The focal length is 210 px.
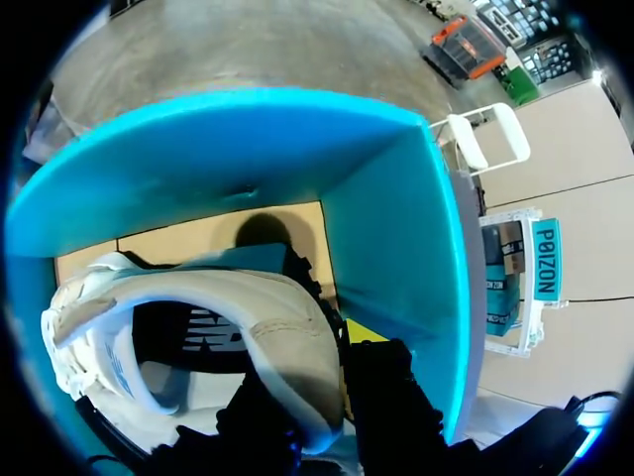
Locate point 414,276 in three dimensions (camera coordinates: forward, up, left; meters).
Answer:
(0.098, -0.016, -0.042)

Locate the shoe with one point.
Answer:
(179, 338)

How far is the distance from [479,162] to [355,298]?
1.39m

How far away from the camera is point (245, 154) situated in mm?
81

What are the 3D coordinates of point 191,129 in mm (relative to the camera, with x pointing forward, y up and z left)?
(51, 39, 47)

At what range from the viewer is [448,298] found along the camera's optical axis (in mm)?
80

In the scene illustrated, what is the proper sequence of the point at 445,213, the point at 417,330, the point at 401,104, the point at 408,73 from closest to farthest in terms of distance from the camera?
the point at 445,213 < the point at 417,330 < the point at 401,104 < the point at 408,73

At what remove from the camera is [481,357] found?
321mm

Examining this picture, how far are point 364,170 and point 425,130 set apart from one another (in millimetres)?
51

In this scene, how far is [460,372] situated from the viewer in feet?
0.24

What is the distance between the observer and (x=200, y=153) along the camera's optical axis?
6.7 centimetres

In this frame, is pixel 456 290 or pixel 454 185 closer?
pixel 456 290

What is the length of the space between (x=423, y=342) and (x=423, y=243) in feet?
0.18

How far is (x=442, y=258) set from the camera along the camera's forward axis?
0.08 meters

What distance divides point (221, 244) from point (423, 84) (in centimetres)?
254.7

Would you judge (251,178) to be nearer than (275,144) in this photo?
No

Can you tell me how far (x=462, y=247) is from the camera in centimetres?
7.6

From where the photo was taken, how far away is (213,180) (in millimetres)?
97
